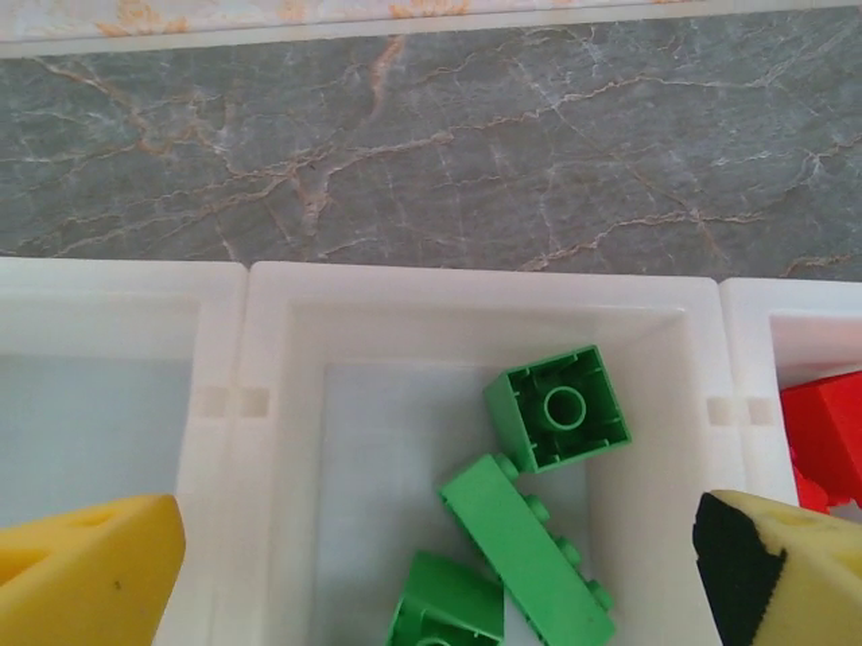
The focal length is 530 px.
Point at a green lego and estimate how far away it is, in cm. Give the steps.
Pixel: (555, 409)
Endpoints: (539, 361), (572, 461)
Apparent size = √((572 - 539)² + (461 - 361)²) = 105 px
Actual size ≈ 3.1 cm
Depth = focal length × actual size / apparent size = 530 × 3.1 / 105 = 15.6 cm
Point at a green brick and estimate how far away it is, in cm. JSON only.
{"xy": [450, 606], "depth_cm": 15.2}
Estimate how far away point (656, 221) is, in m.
0.229
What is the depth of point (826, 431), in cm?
17.7
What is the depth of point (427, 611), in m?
0.150
